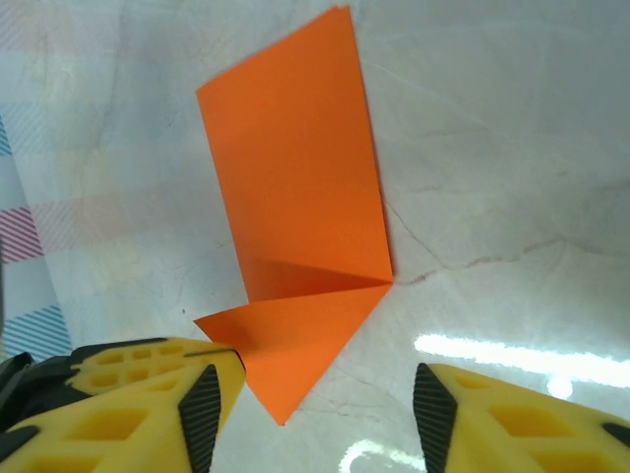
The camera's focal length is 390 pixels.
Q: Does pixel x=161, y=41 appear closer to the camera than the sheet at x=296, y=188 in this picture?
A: nope
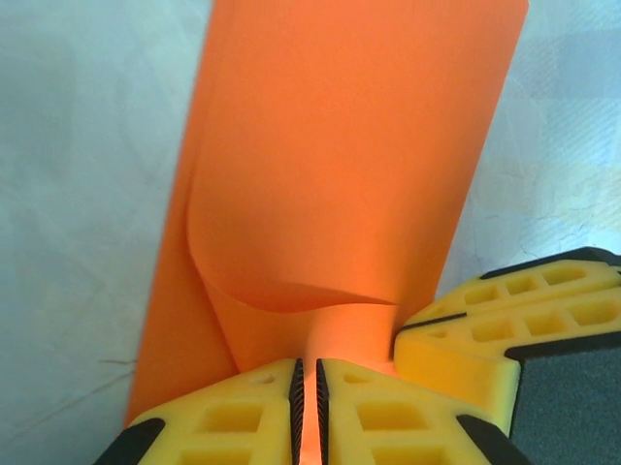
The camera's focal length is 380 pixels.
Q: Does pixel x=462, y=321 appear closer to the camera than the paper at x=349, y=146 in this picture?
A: nope
